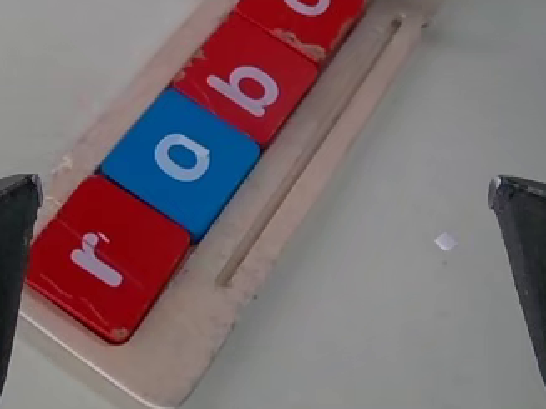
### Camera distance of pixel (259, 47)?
18.5 cm

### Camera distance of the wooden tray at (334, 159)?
17.7 cm

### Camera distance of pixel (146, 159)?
16.5 cm

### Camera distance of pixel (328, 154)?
17.7 cm

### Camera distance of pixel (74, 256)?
15.2 cm

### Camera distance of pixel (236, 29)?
18.6 cm

